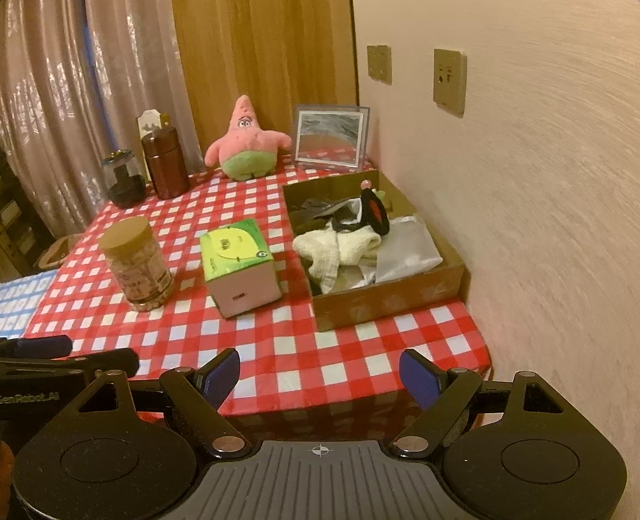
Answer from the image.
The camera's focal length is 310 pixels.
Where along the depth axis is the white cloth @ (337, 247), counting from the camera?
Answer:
Approximately 44.4 cm.
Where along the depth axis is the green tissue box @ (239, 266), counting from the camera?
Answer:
Approximately 40.5 cm.
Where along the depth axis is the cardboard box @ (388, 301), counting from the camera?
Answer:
Approximately 40.3 cm.
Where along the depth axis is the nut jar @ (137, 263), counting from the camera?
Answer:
Approximately 43.3 cm.
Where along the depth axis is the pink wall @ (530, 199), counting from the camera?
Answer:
Approximately 25.5 cm.
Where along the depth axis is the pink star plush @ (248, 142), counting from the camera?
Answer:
Approximately 77.2 cm.
